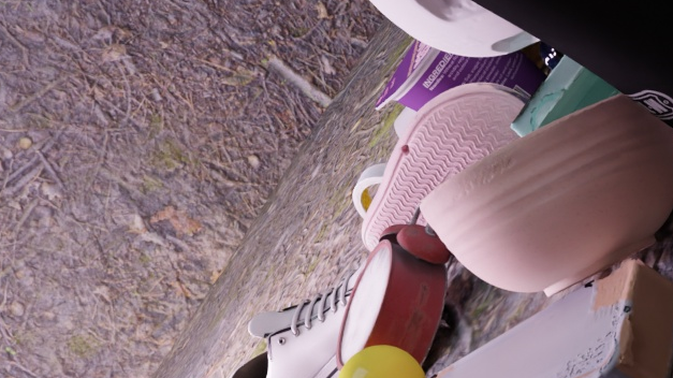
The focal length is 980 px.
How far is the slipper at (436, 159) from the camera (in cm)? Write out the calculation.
Edge pixels: (360, 232), (524, 99)
True span parallel to the image plane ≈ 17.9 cm
Span in the image = √((524 − 360)² + (232 − 99)²) = 211 px
Distance = focal length × true span ÷ span in the image = 980 × 17.9 ÷ 211 = 83.1 cm
